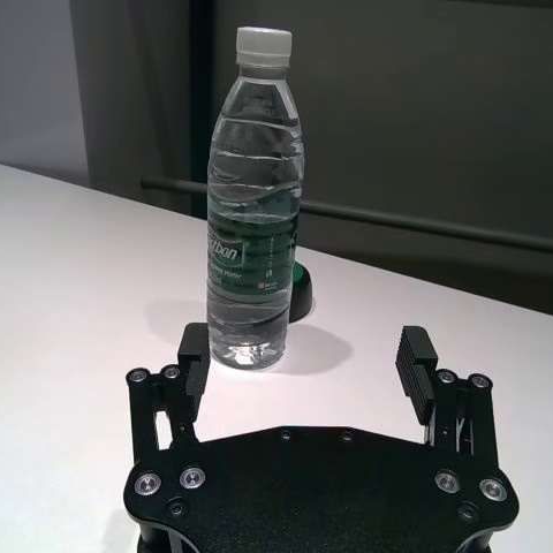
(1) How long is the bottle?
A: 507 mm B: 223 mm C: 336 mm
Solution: B: 223 mm
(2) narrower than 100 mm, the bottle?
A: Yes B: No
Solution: A: Yes
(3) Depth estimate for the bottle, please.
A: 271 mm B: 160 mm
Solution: A: 271 mm
